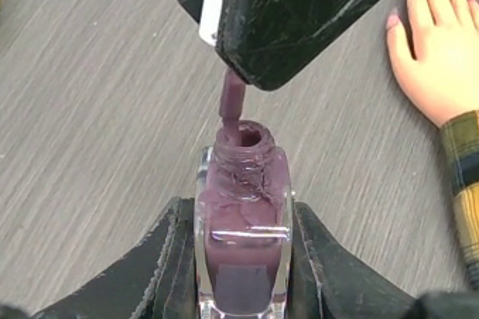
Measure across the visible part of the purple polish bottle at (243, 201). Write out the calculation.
Actual span ≈ 1.9 cm
Endpoints: (197, 201), (290, 201)
Apparent span = 290 − 197 = 93 px
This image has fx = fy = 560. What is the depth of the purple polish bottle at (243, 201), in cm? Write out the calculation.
Distance = focal length × actual span / apparent span = 560 × 1.9 / 93 = 11.4 cm
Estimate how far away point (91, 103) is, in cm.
49.1
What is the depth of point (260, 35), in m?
0.088
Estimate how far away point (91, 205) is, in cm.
44.5
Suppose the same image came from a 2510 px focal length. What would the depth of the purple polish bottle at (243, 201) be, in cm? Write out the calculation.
Distance = focal length × actual span / apparent span = 2510 × 1.9 / 93 = 51.3 cm
